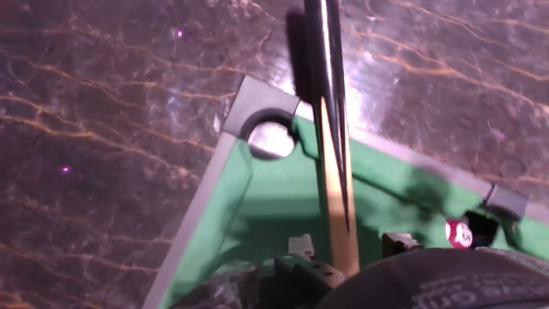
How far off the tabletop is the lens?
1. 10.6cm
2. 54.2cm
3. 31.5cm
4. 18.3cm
3
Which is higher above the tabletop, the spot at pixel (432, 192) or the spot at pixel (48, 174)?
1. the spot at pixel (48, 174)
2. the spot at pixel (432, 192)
2
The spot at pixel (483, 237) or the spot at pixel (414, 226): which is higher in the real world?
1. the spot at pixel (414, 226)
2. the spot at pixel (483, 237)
1
